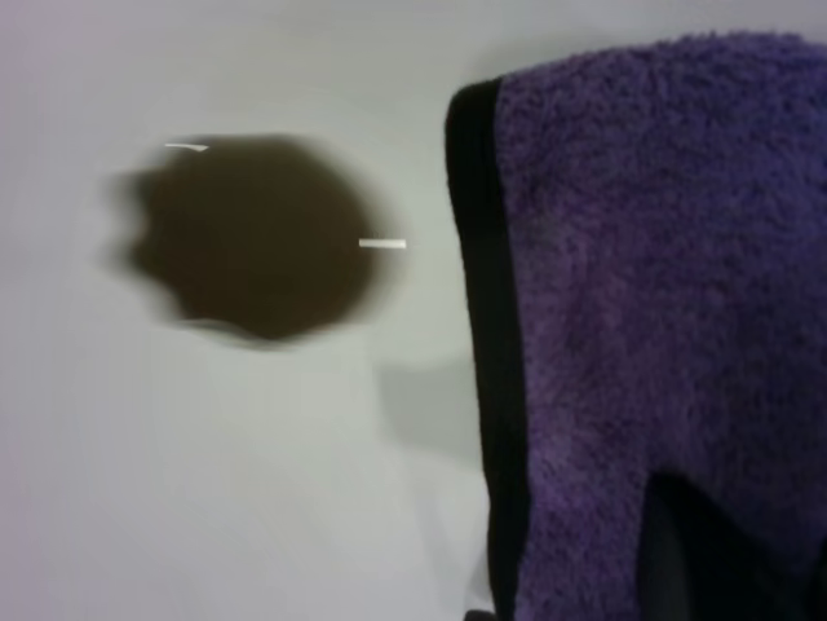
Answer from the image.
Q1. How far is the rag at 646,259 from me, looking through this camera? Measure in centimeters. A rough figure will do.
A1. Looks like 11 centimeters.

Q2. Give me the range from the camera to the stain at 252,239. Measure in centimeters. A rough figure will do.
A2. Depth: 22 centimeters.

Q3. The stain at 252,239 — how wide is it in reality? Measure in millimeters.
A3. Just about 63 millimeters.

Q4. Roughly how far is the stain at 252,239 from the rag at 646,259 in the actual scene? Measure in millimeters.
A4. Straight line: 131 millimeters.

